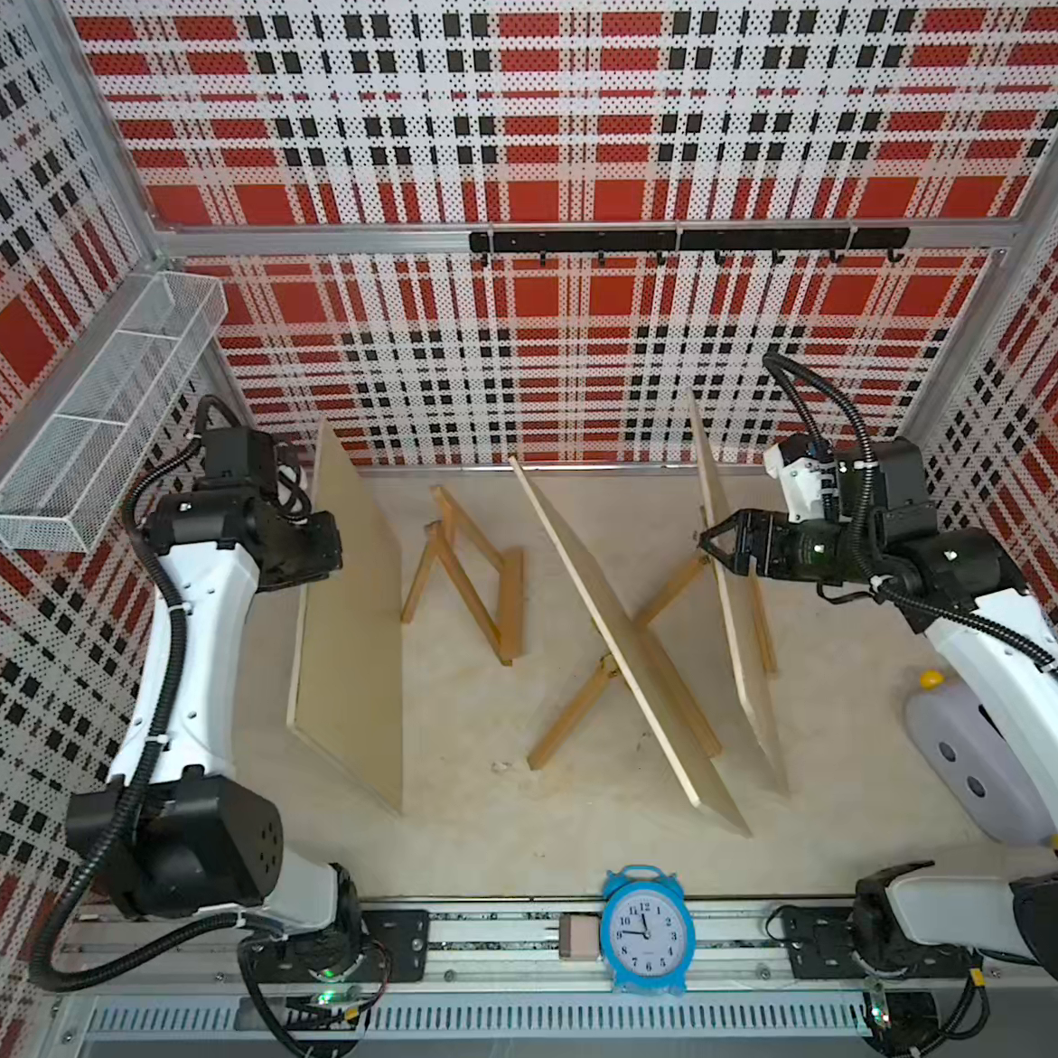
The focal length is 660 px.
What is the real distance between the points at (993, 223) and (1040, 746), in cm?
79.2
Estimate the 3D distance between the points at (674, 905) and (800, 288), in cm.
86.6
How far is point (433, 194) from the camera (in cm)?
88.3
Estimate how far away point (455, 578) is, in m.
0.868
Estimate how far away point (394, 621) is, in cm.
103.0
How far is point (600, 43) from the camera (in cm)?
75.3
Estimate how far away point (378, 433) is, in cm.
122.4
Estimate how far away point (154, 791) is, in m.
0.413
